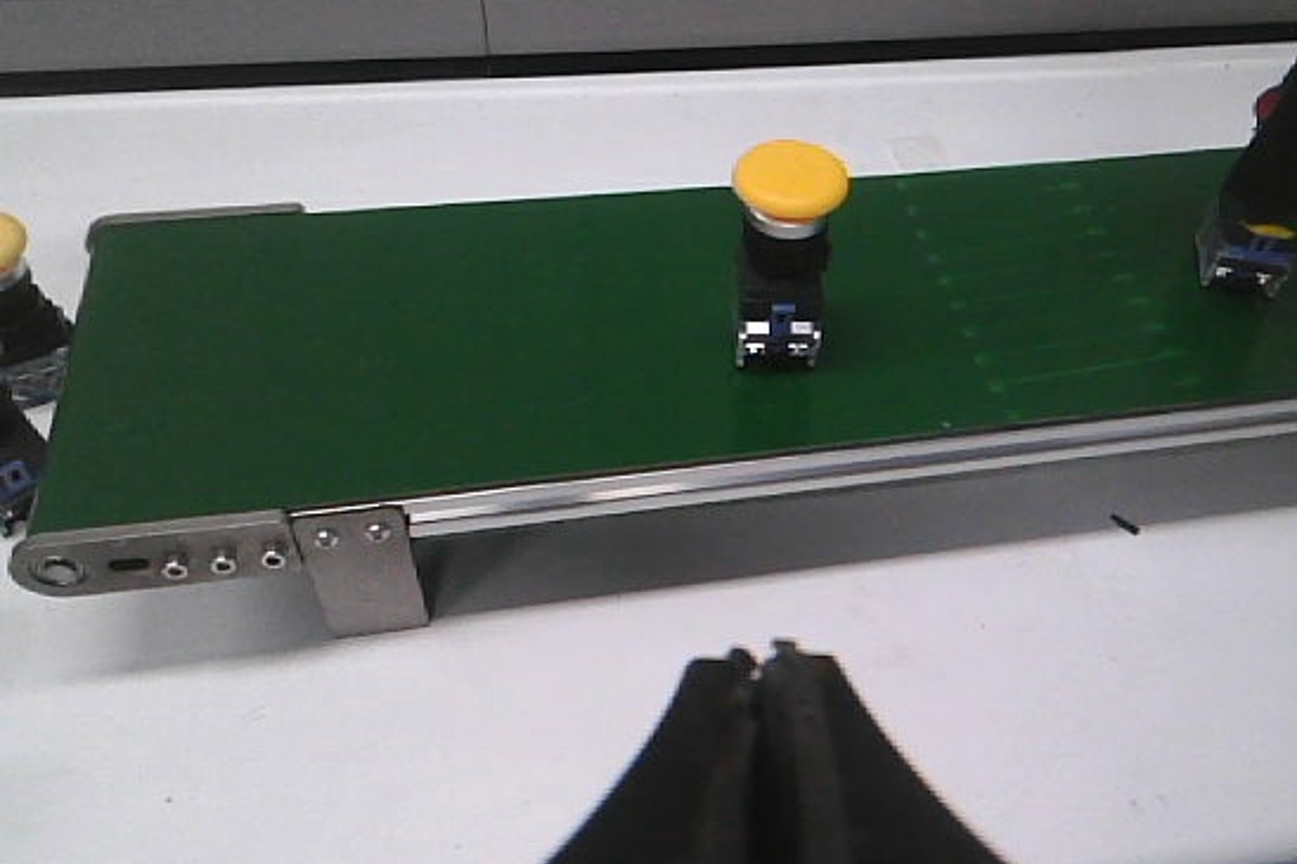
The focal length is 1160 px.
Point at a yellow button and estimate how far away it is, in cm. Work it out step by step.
Location: (791, 181)
Edge pixels: (732, 181), (848, 181)
Size in the image = 848 − 732 = 116 px
Actual size ≈ 3.7 cm
Depth = focal length × actual size ÷ size in the image = 1160 × 3.7 ÷ 116 = 37.0 cm
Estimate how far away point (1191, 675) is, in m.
0.429
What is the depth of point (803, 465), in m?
0.395
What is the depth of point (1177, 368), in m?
0.432
